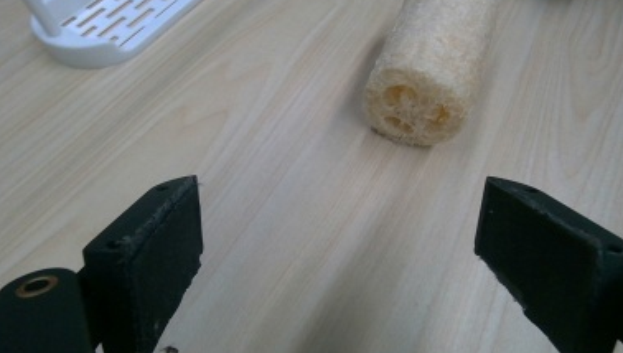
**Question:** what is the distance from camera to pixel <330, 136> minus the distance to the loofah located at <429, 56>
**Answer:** 0.036 m

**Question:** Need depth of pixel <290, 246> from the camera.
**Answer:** 0.155 m

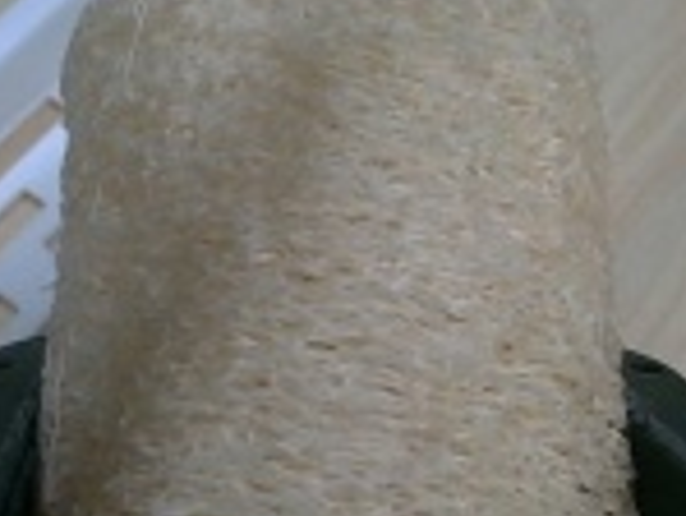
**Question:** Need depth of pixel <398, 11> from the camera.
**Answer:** 0.070 m

